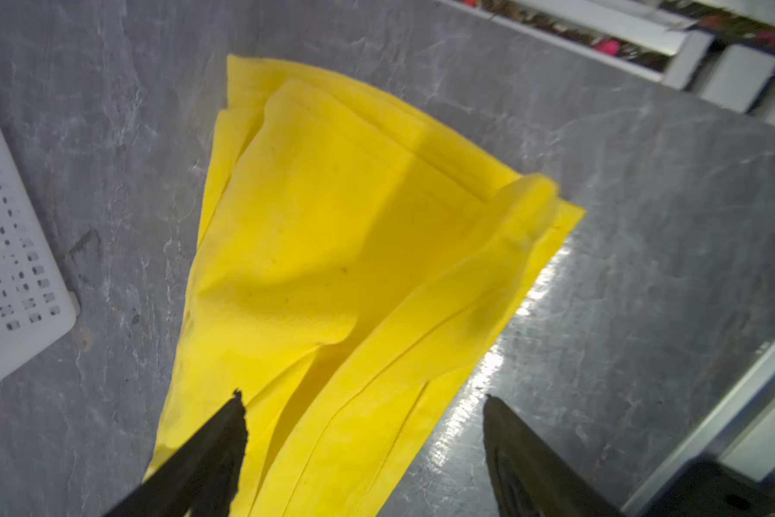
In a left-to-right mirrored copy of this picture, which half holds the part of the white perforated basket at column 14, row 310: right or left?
right
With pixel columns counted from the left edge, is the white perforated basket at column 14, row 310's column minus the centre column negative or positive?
negative
